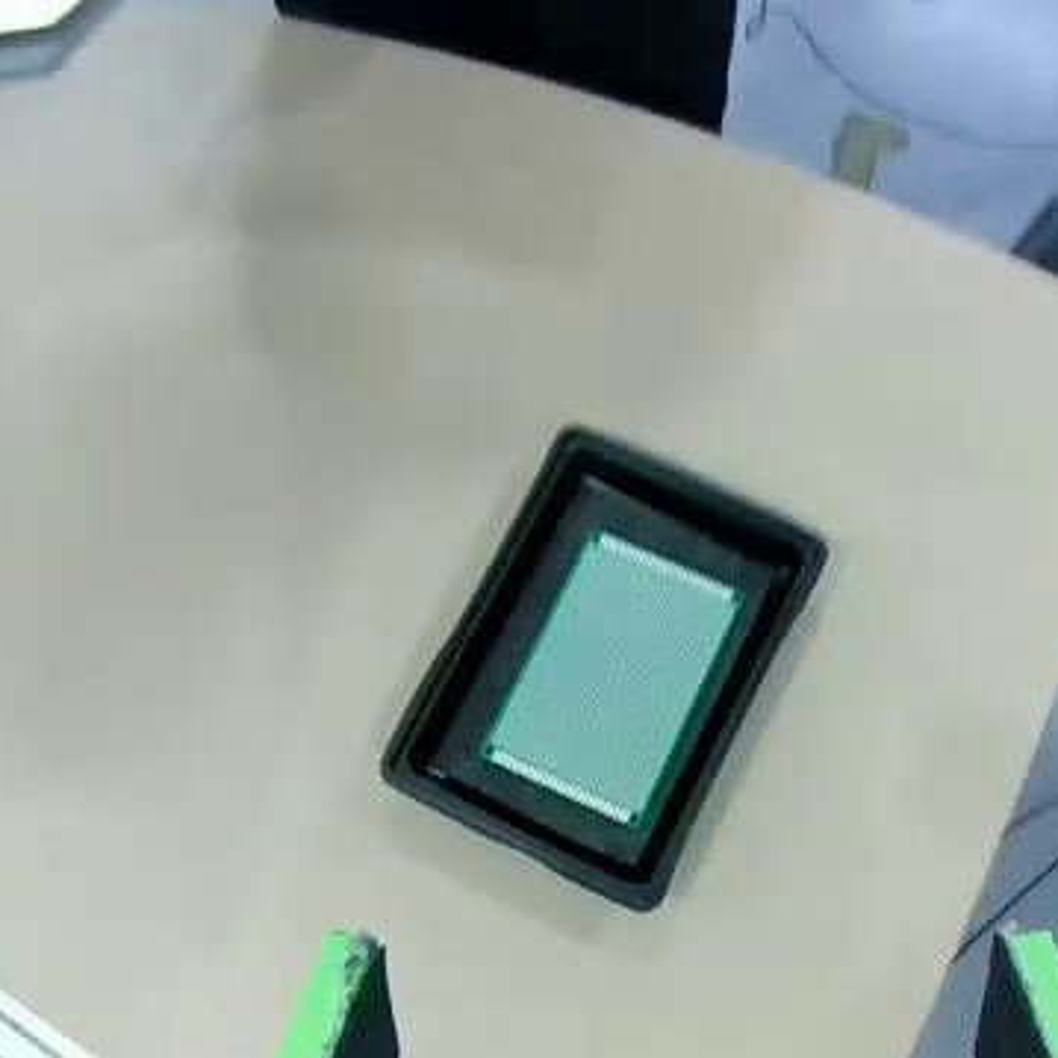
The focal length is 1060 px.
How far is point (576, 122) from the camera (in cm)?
57.0
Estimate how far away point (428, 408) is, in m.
0.531
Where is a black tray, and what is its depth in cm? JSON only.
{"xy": [732, 570], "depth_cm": 50.4}
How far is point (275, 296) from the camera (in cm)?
54.5
